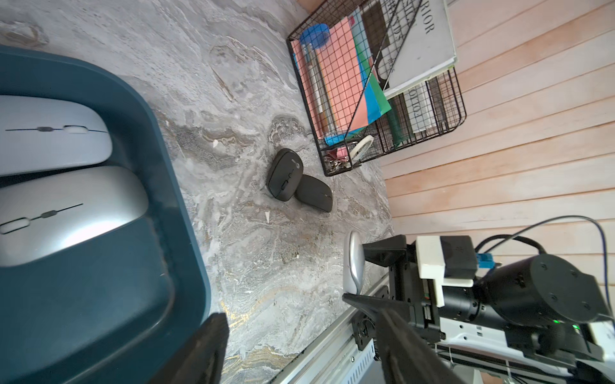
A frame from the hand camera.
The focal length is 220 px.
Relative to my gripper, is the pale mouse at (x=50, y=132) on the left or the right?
left

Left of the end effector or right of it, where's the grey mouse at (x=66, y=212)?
left

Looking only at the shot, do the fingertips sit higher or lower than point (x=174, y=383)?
higher

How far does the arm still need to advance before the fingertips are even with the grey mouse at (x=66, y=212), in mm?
roughly 90 mm

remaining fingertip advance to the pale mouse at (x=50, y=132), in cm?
roughly 11.8 cm

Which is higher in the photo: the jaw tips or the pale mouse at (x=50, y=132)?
the pale mouse at (x=50, y=132)

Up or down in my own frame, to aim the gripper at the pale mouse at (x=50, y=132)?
up

